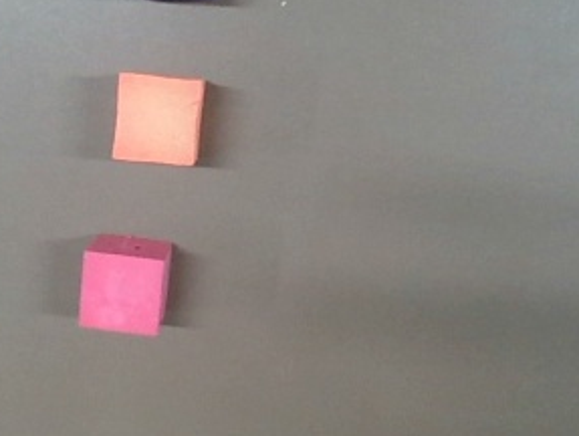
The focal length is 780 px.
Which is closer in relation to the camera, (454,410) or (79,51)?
(79,51)

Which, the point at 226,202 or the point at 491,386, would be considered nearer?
the point at 226,202

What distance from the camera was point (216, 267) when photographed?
627mm

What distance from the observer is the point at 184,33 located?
0.592m

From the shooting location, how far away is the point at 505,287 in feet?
2.114

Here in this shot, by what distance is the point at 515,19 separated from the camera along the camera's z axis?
60.5cm

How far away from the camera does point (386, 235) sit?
631mm

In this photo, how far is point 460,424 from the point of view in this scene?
66.4 centimetres

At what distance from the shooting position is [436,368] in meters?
0.653

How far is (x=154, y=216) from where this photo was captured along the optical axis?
24.27 inches

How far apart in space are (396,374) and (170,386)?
18.4cm

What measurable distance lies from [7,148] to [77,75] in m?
0.081

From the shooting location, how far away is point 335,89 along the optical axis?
607mm

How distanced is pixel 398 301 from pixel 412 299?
0.011 m

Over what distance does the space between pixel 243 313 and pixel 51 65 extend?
249 millimetres

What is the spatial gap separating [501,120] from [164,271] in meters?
0.282

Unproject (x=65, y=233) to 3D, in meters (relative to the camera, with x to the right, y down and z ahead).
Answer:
(-0.180, 0.012, 0.614)

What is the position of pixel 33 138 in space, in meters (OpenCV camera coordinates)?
(-0.203, -0.063, 0.598)

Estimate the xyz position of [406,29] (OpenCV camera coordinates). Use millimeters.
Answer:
(87, -144, 602)

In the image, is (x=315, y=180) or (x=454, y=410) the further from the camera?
(x=454, y=410)

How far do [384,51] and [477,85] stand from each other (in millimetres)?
76
